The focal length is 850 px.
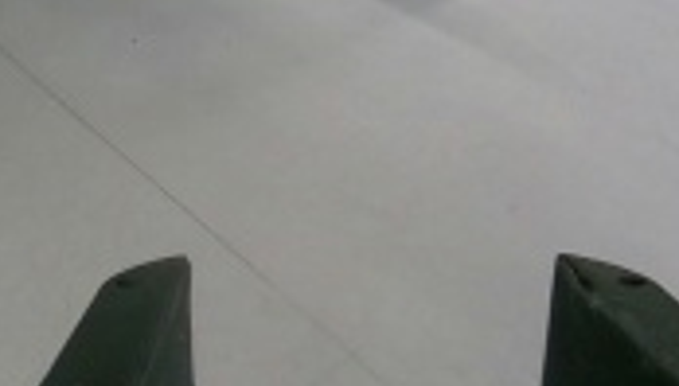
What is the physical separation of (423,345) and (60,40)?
16.1 centimetres

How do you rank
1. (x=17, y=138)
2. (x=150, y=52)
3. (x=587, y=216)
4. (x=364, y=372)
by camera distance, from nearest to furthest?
(x=364, y=372) < (x=587, y=216) < (x=17, y=138) < (x=150, y=52)

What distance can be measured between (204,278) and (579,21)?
0.150 m

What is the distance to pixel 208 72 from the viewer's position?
10.24 inches

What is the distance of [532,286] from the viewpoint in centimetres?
19.9

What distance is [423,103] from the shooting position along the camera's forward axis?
247mm

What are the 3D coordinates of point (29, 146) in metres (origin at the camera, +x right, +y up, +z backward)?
(-0.087, 0.013, -0.236)

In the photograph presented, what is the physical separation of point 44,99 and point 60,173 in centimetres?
3.5

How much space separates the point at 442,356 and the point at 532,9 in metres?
0.141

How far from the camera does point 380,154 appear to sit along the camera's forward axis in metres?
0.232

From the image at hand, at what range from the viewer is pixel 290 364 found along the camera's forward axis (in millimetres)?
182

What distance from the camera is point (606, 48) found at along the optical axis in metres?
0.266

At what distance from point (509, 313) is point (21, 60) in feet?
0.562

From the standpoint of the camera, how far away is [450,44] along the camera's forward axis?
0.268 meters

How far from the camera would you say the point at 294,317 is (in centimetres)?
19.2

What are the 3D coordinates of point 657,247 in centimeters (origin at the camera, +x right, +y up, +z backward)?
(7.6, -1.4, -20.7)

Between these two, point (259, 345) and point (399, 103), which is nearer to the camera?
point (259, 345)

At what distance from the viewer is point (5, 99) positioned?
252 mm

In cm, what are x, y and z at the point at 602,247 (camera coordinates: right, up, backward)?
(6.3, -1.4, -20.7)

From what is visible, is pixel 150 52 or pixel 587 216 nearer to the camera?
pixel 587 216

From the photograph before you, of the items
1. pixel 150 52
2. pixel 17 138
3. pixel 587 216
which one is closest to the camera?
pixel 587 216

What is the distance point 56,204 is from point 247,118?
0.193 feet

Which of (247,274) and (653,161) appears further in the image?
(653,161)
